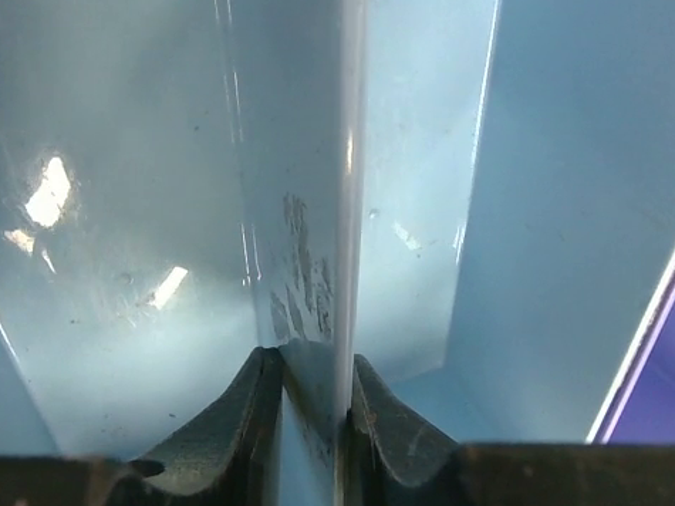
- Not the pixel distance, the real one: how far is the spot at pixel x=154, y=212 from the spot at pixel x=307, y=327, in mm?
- 55 millimeters
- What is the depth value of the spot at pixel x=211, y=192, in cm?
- 14 centimeters
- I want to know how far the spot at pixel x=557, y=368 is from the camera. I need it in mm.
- 154 millimeters
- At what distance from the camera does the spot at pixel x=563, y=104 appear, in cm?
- 14 centimeters
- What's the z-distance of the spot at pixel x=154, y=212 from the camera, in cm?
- 14 centimeters
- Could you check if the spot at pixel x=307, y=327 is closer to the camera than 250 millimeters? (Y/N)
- Y
